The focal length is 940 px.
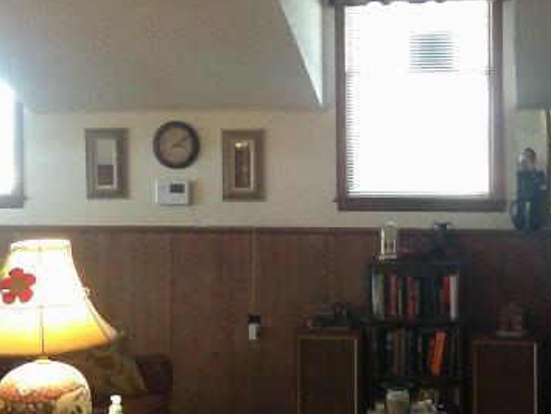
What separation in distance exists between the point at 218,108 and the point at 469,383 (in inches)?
86.6

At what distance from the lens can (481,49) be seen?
215 inches

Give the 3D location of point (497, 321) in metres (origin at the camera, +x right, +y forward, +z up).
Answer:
(1.29, 5.45, -0.67)

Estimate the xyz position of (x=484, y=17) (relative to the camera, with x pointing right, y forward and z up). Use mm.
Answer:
(1237, 5444, 1118)

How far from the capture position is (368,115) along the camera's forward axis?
567 centimetres

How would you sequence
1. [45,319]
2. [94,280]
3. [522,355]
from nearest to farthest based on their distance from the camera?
[45,319] < [522,355] < [94,280]

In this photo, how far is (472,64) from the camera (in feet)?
18.0

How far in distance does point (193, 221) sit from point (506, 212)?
1924mm

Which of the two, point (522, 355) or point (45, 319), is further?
point (522, 355)

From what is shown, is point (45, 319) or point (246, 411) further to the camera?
point (246, 411)

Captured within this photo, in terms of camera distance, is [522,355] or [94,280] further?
[94,280]

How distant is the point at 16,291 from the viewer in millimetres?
2535

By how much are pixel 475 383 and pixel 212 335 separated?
65.0 inches

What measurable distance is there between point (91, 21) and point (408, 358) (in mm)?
2529

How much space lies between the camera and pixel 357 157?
18.7 ft

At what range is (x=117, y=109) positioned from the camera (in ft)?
19.5

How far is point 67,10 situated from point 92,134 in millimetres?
1221

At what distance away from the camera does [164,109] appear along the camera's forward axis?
19.3 feet

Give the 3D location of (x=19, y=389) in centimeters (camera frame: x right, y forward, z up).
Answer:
(-62, 238, -44)

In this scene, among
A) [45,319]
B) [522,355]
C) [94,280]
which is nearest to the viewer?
[45,319]

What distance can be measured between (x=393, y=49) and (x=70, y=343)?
3.53 metres

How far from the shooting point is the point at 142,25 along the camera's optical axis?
5025 mm

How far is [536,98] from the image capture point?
5.22 meters
